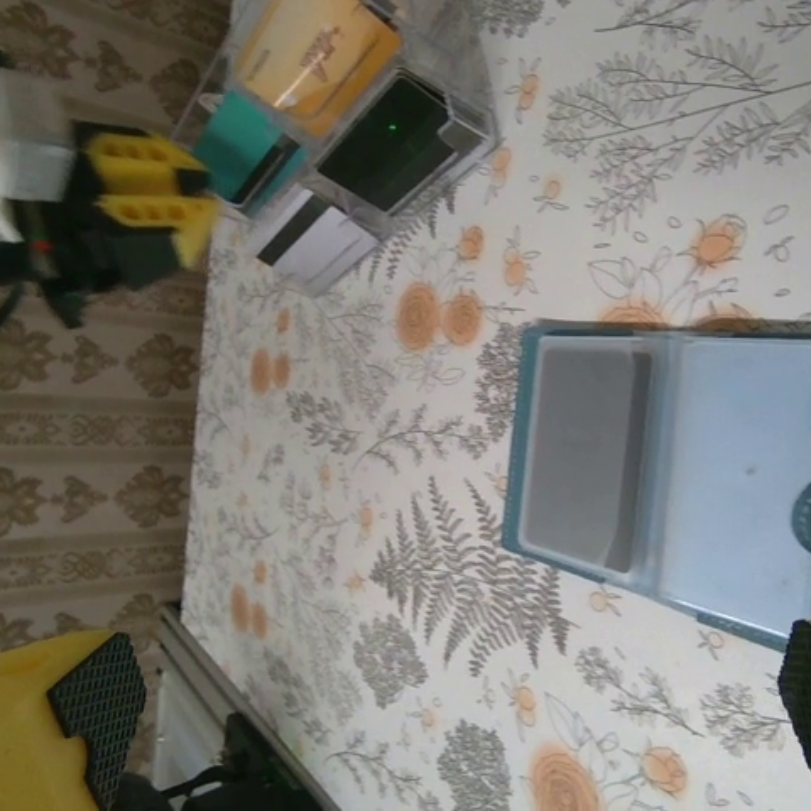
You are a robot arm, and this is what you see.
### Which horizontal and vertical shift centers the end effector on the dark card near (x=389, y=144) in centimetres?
3.2 to the left, 5.0 up

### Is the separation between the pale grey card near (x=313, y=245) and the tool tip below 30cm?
Nope

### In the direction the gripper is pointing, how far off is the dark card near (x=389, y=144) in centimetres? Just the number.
29.9

